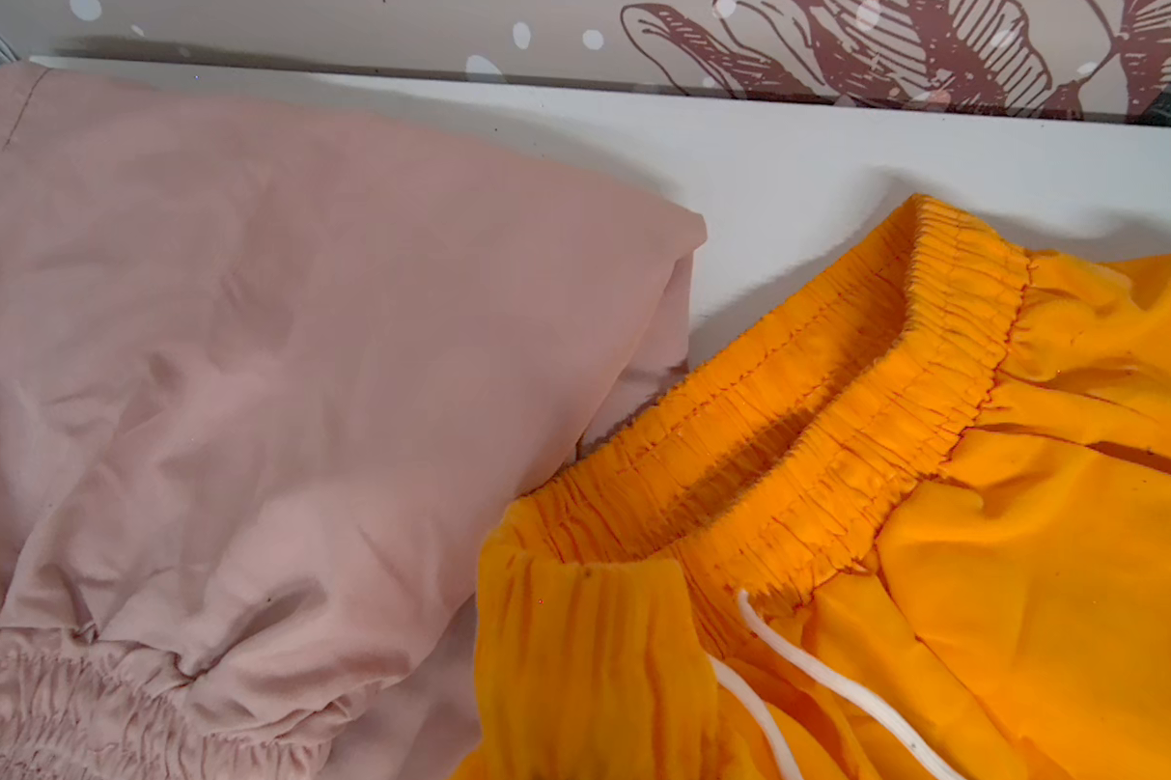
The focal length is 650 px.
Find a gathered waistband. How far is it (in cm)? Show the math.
Location: (827, 446)
Endpoints: (727, 348), (875, 534)
Size in pixels = sqrt((875 - 727)^2 + (534 - 348)^2) = 238 px
Physical size ≈ 7.8 cm
Depth = focal length * physical size / size in pixels = 650 * 7.8 / 238 = 21.3 cm
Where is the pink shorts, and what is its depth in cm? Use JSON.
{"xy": [187, 446], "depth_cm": 23.3}
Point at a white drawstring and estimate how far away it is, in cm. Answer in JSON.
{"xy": [877, 716], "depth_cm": 20.0}
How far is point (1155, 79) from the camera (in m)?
0.26
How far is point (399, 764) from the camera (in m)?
0.22
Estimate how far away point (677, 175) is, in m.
0.27
